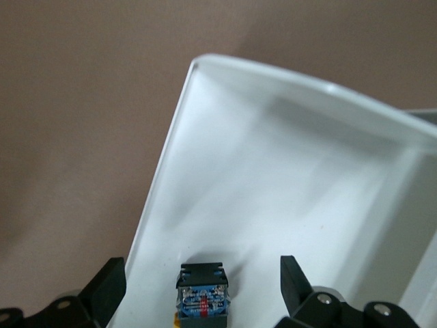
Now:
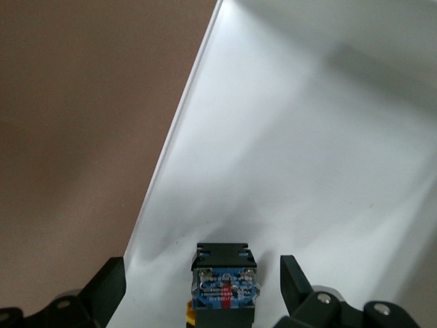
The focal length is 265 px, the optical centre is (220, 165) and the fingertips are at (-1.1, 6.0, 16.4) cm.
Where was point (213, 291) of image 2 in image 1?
[193, 304]
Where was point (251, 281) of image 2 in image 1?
[223, 295]
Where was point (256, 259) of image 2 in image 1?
[228, 276]
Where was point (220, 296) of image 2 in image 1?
[199, 308]
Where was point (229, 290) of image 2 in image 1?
[205, 303]
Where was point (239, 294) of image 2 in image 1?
[214, 306]
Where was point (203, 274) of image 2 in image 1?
[185, 291]
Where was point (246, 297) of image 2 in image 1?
[219, 308]
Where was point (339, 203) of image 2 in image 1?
[295, 226]
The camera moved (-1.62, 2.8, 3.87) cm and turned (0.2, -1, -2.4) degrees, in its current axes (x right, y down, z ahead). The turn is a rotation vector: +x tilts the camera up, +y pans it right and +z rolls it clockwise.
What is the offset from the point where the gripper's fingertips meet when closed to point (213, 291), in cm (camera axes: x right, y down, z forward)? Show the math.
In image 1: (193, 304)
Lens distortion: small
Without the rotation = (193, 304) rotated by (-0.2, 1, 2.4) degrees = (192, 304)
Parallax in x = 192 - 213 = -21 px
Pixels from centre = 192 - 220 = -28 px
Depth = (focal length · move right - pixels from centre · move ahead) / parallax = (265 · (-1.62) - (-28) · 3.87) / (-21) = (-429.3 - (-108.36)) / (-21) = -320.94 / (-21) = 15.3 cm
Right of the camera = (x - centre x) · depth / focal length = (213 - 220) · 15.3 / 265 = -0.4 cm
Down from the camera = (y - centre y) · depth / focal length = (291 - 165) · 15.3 / 265 = 7.3 cm
Offset = (right, down, depth) - fingertips = (-0.4, 7.3, 15.3) - (-1.1, 6.0, 16.4) = (0.7, 1.3, -1.1) cm
Between the fingers? maybe
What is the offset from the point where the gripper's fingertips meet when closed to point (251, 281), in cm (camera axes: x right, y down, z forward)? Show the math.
In image 1: (223, 295)
Lens distortion: small
Without the rotation = (223, 295) rotated by (-0.2, 1, 2.4) degrees = (222, 296)
Parallax in x = 222 - 251 = -29 px
Pixels from centre = 222 - 220 = 2 px
Depth = (focal length · move right - pixels from centre · move ahead) / parallax = (265 · (-1.62) - 2 · 3.87) / (-29) = (-429.3 - 7.74) / (-29) = -437.04 / (-29) = 15.1 cm
Right of the camera = (x - centre x) · depth / focal length = (251 - 220) · 15.1 / 265 = 1.8 cm
Down from the camera = (y - centre y) · depth / focal length = (281 - 165) · 15.1 / 265 = 6.6 cm
Offset = (right, down, depth) - fingertips = (1.8, 6.6, 15.1) - (-1.1, 6.0, 16.4) = (2.9, 0.6, -1.3) cm
Between the fingers? maybe
